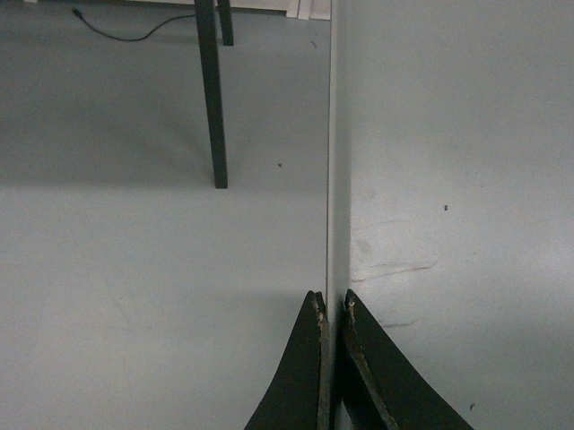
the dark table leg at x=213, y=99 distance to camera ... 83.7 cm
the surface at x=558, y=64 vs the surface at x=221, y=163 nearer camera ... the surface at x=558, y=64
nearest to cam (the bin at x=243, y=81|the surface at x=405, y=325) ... no bin in this image
the surface at x=526, y=80 z distance from camera ... 13.1 cm
